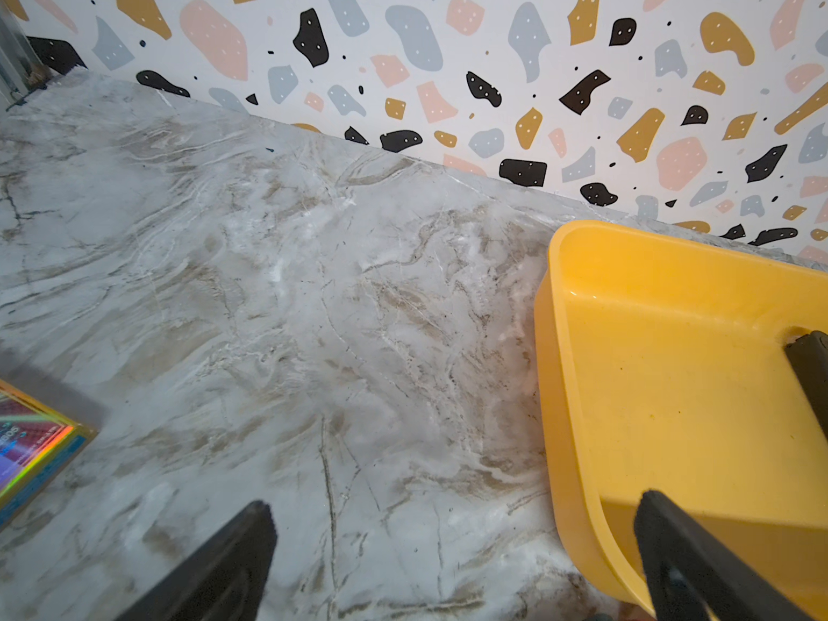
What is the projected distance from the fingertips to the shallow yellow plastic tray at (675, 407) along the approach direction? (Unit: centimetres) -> 16.3
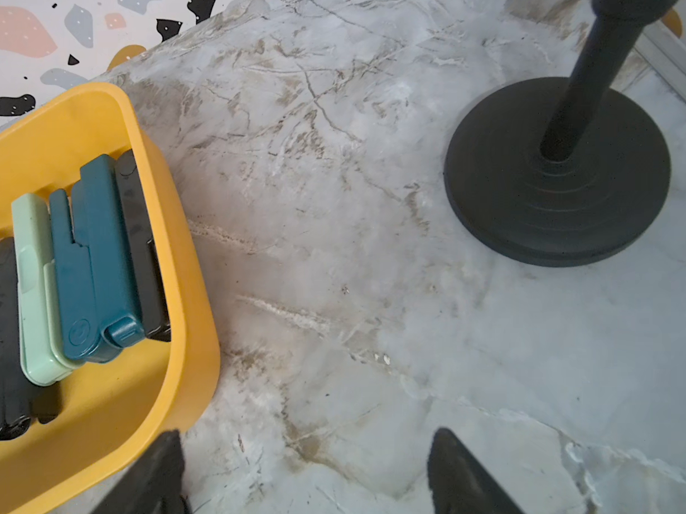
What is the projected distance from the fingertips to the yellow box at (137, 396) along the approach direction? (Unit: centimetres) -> 11.6
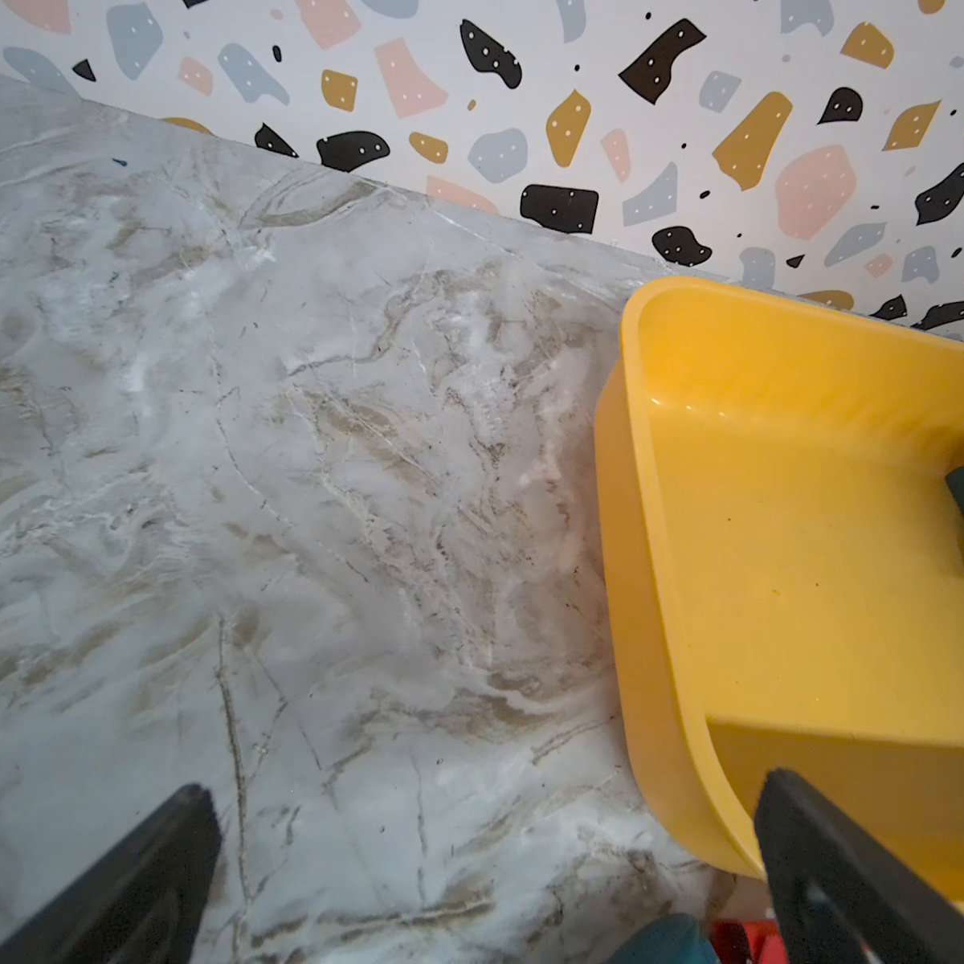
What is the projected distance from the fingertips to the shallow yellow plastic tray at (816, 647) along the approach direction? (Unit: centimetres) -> 13.9
